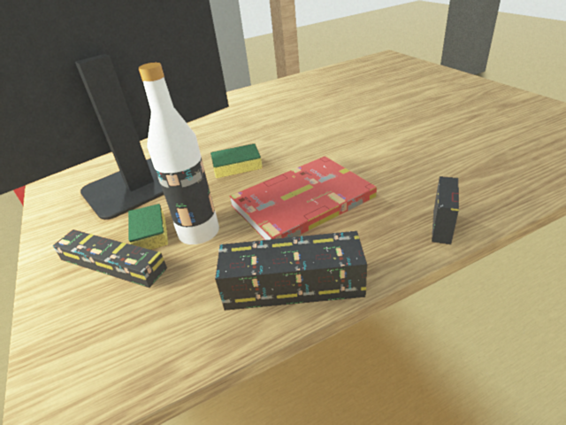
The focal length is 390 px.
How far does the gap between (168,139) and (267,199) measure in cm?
23.2

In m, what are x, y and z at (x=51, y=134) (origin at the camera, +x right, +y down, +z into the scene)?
(-0.428, -0.145, 0.715)

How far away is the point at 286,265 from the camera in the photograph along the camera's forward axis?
531mm

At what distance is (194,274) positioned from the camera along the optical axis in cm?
63.2

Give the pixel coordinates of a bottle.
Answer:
[178, 163]

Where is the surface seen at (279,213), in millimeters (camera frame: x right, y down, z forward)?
(-6, 2, 700)

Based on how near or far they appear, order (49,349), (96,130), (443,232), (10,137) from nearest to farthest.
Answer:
(49,349) → (443,232) → (10,137) → (96,130)

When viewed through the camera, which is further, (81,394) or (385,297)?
(385,297)

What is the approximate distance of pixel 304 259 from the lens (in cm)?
53.6

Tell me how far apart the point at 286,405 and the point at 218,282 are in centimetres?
80.4

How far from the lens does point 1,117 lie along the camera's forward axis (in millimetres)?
656

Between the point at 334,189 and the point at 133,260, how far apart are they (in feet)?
1.251

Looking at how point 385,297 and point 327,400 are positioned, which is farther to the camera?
point 327,400

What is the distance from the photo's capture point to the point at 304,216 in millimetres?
687

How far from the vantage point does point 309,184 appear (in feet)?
2.516

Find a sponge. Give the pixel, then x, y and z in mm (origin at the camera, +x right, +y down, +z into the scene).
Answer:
(236, 160), at (-102, -114, 853)

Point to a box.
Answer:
(291,270)

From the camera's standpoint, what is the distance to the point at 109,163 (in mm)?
975

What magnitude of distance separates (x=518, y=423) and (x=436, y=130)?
834 mm

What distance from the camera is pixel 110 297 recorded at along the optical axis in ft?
1.998
